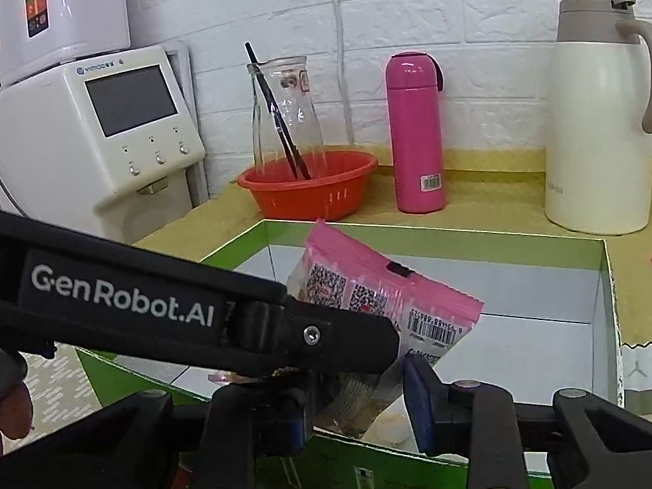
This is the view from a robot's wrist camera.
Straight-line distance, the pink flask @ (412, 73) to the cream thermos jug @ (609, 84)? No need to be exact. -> 0.24 m
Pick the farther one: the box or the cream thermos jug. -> The cream thermos jug
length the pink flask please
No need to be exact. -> 0.20 m
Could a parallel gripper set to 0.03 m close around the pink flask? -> No
